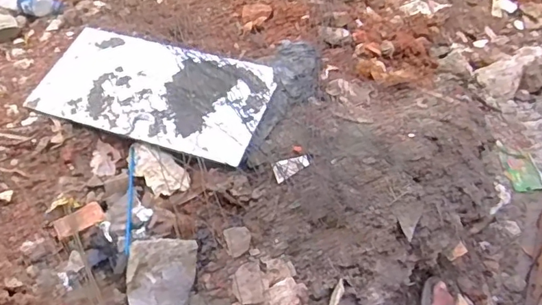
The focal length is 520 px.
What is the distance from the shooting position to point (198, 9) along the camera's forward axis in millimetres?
1288

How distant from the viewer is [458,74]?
4.423 feet

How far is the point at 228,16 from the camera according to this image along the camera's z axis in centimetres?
124.8

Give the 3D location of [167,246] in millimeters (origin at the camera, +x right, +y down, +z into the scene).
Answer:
(-171, 155, 852)

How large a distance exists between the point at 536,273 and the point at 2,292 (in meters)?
1.140

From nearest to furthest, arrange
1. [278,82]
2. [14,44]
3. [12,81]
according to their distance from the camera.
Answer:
1. [278,82]
2. [12,81]
3. [14,44]

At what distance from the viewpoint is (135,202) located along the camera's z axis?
38.19 inches

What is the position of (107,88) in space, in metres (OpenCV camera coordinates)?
(-0.348, -0.136, 1.094)

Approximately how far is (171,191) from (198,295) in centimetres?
20.5

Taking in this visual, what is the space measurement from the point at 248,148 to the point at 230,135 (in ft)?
0.149

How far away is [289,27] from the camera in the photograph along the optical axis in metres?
1.206

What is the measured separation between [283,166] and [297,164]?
1.01 inches

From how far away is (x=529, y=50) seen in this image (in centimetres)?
198.5

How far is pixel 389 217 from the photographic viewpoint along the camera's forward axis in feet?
3.031

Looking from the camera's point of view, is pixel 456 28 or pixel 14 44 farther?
pixel 456 28

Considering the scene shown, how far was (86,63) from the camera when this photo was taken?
114.8 cm

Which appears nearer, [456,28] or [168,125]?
[168,125]

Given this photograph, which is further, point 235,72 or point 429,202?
point 235,72

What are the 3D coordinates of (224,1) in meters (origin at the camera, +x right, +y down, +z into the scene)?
(-0.115, -0.376, 1.286)

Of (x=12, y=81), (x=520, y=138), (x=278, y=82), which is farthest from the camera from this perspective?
(x=520, y=138)

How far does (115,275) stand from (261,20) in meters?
0.664

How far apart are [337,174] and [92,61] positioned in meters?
0.610

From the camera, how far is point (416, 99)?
1.099 meters
